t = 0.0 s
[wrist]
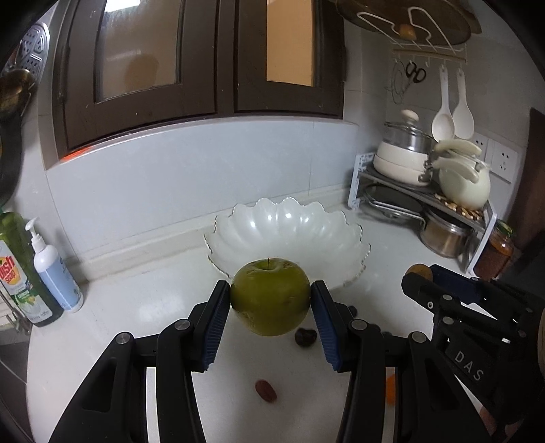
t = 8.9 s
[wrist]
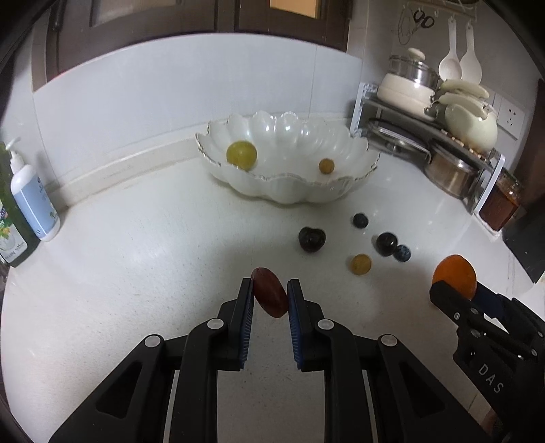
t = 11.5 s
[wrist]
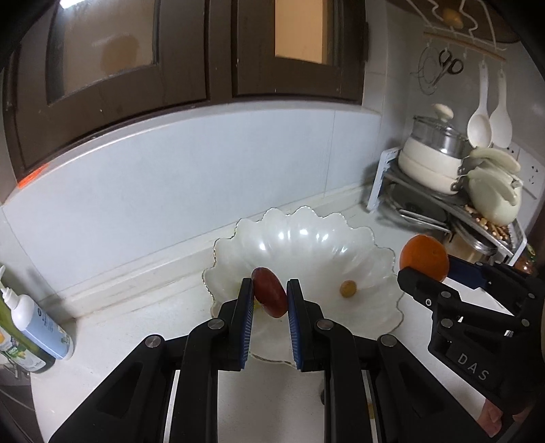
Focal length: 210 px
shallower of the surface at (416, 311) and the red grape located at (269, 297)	the red grape located at (269, 297)
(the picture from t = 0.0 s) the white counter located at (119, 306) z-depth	0.282 m
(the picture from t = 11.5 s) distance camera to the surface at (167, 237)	0.303 m
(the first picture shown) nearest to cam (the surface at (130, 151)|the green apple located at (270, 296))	the green apple located at (270, 296)
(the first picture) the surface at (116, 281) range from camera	0.330 m
